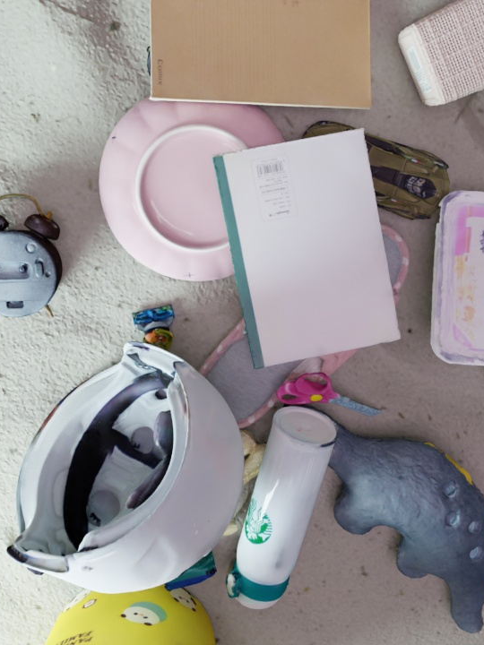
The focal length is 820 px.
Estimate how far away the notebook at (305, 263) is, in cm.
79.2
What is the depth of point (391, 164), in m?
0.799
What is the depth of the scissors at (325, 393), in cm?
84.9
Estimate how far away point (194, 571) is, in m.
0.865
